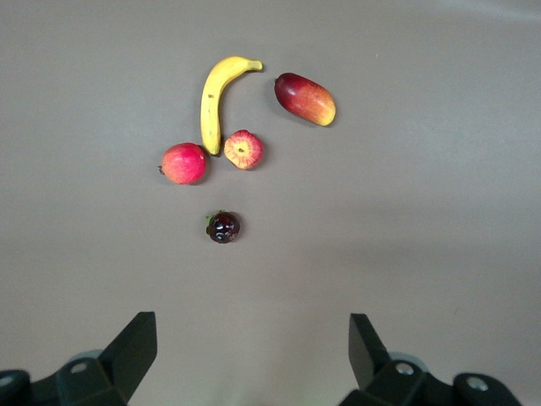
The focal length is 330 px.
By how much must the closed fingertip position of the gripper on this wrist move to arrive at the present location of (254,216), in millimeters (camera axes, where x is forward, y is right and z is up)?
(490, -26, 42)

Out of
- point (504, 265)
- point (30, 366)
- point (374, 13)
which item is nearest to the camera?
point (374, 13)

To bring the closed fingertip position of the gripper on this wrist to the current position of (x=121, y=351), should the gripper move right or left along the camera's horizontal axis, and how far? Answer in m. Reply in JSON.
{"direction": "left", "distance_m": 0.044}

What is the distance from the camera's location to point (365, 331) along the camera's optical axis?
0.13m

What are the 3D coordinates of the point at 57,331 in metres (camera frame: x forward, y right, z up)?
(0.707, -0.471, -0.271)

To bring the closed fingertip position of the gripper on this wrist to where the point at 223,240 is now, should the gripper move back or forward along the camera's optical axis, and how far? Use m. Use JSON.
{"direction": "forward", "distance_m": 0.455}

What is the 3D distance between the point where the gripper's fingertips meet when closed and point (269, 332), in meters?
0.56

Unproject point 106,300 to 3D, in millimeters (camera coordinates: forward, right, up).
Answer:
(693, -354, -200)

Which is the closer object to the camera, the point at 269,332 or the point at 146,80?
the point at 146,80

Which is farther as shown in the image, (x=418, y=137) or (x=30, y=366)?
(x=30, y=366)

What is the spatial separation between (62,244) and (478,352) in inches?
35.21

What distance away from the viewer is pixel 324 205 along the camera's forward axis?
25.42 inches

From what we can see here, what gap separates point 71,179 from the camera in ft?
2.16

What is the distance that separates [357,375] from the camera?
0.455ft

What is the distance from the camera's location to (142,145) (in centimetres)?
64.4

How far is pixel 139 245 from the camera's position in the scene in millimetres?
673

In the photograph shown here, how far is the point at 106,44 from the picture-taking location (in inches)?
24.42

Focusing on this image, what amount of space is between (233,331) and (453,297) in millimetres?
457

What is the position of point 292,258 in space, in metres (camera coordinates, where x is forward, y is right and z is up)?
(0.663, 0.040, -0.104)

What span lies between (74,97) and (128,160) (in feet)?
0.52

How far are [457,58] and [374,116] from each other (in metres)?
0.18

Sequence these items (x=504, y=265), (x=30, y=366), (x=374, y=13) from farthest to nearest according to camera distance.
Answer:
(x=30, y=366) > (x=504, y=265) > (x=374, y=13)

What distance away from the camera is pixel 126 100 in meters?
0.63

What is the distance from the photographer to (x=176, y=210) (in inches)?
25.96

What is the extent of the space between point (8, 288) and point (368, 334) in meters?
0.84

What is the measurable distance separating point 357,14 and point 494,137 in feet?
1.13
